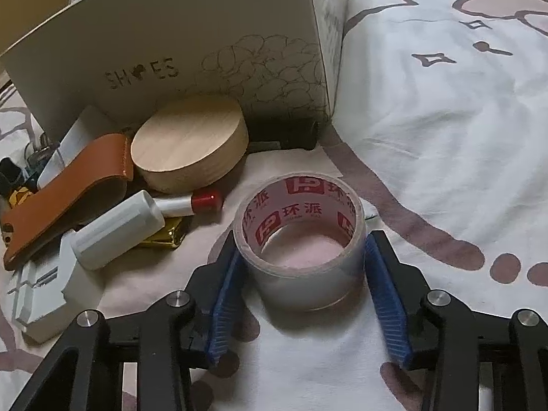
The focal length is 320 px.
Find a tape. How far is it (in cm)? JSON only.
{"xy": [300, 230], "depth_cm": 12.6}
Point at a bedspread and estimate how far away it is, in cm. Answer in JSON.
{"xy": [526, 163], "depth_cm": 12.5}
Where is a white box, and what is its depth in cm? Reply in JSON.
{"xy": [241, 16], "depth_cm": 14.6}
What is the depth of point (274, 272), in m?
0.089
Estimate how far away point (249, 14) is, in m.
0.145
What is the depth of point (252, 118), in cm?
18.9
